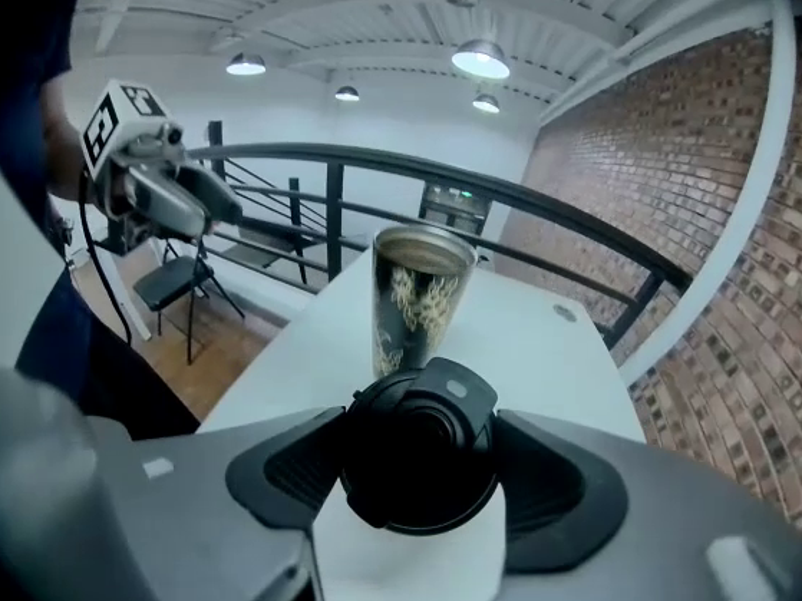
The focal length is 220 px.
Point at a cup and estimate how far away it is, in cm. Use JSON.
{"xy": [421, 266], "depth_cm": 14.6}
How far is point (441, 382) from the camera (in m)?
0.106
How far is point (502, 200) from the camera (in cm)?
65.3
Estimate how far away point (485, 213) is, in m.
5.502
